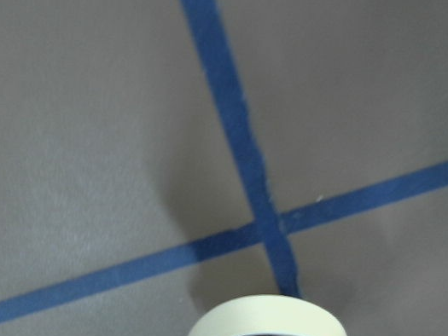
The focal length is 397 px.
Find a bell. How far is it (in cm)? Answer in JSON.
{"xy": [263, 327], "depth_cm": 12.2}
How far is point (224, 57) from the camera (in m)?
0.13
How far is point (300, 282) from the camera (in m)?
0.17
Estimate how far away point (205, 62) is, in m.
0.13
